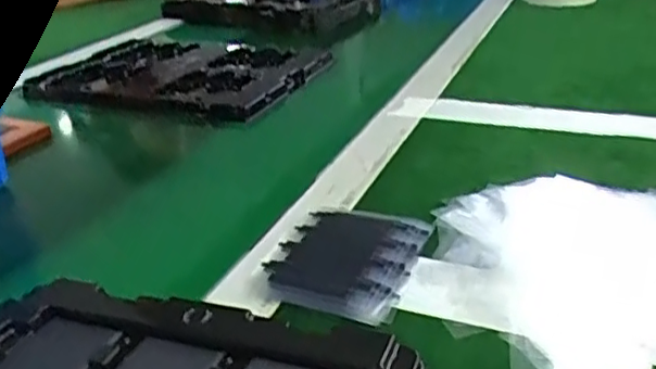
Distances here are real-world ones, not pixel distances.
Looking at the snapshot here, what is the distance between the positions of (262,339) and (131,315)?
0.236ft

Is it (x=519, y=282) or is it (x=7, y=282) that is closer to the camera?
(x=519, y=282)

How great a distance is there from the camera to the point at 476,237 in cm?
39.7

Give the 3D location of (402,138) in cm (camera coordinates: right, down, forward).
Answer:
(6.0, -3.7, 54.5)

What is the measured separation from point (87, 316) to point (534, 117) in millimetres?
403

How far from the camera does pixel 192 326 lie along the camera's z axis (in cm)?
32.4

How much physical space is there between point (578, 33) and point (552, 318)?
42.8cm

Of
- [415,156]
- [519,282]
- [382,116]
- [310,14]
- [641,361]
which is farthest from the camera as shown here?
[310,14]

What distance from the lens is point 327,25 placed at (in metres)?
1.00

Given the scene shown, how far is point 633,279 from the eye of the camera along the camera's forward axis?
1.158 ft

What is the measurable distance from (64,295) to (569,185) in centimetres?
31.7

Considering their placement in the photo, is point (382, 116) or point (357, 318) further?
point (382, 116)

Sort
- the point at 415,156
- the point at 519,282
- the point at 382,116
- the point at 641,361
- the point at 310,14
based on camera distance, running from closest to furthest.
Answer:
1. the point at 641,361
2. the point at 519,282
3. the point at 415,156
4. the point at 382,116
5. the point at 310,14

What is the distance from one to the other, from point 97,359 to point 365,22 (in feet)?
2.58

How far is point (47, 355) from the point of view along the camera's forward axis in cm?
31.7

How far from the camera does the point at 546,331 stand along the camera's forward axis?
32.0 cm

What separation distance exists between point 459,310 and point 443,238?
0.07 meters

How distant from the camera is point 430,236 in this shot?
0.40 m

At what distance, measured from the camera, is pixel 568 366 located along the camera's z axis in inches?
12.06

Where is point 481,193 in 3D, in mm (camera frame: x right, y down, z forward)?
(101, 6, 445)

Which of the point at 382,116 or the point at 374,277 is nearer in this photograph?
the point at 374,277

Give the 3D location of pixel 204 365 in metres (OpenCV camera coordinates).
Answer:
(-0.055, 0.080, 0.300)

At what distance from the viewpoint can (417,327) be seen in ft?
1.10
